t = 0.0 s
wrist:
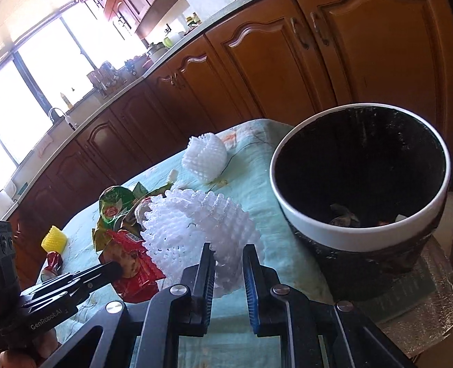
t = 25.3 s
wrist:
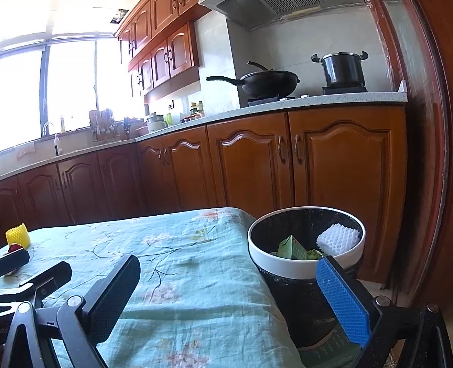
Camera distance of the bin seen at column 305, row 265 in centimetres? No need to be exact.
around 24 cm
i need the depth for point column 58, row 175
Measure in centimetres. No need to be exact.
around 121 cm
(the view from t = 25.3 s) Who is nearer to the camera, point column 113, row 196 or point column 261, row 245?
point column 261, row 245
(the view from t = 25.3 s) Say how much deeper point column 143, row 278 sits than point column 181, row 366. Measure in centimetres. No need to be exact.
around 15 cm
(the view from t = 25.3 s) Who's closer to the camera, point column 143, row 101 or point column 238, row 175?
point column 238, row 175
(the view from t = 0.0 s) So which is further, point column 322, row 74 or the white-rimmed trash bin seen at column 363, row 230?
point column 322, row 74
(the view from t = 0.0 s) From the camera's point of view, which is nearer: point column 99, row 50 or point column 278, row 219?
point column 278, row 219
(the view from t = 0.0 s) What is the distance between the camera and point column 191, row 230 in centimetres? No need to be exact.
around 14 cm
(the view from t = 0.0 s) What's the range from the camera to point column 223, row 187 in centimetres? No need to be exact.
around 29 cm
